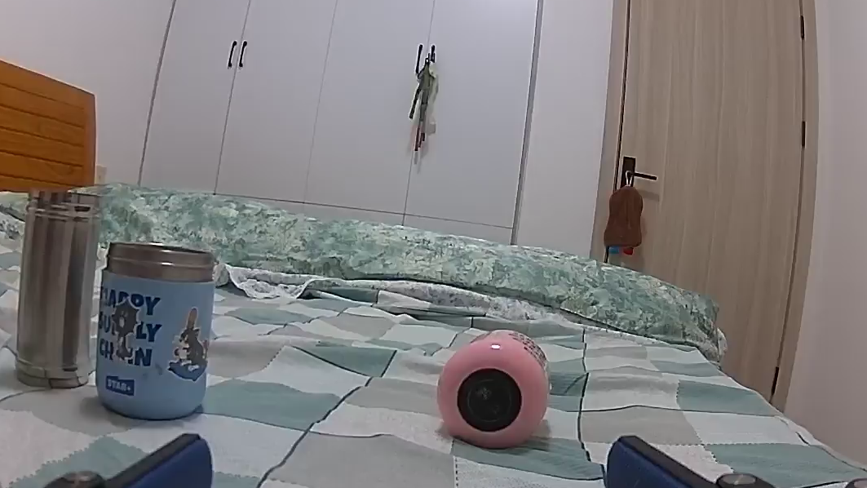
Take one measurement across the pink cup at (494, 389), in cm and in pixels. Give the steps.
Actual span ~ 7.8 cm
Opposite edges: (437, 389), (548, 389)
Span in the image = 548 - 437 = 111 px
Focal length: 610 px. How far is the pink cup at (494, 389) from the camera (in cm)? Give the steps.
Depth = focal length * actual span / span in the image = 610 * 7.8 / 111 = 42.9 cm
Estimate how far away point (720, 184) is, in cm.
213.4
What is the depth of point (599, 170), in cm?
221.3
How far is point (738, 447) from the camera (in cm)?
40.2
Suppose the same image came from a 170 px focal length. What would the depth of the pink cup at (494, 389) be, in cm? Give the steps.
Depth = focal length * actual span / span in the image = 170 * 7.8 / 111 = 11.9 cm
